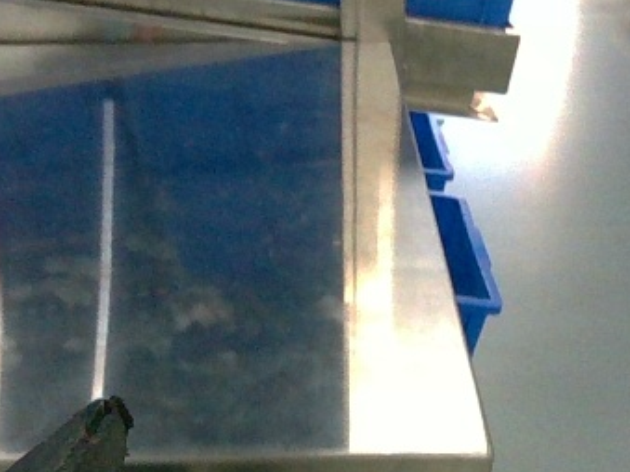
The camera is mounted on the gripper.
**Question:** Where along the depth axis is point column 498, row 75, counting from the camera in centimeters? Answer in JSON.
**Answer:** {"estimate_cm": 83}

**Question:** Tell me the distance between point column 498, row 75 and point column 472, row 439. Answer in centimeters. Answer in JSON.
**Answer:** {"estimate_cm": 63}

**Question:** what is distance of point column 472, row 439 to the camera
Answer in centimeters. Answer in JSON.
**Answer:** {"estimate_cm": 28}

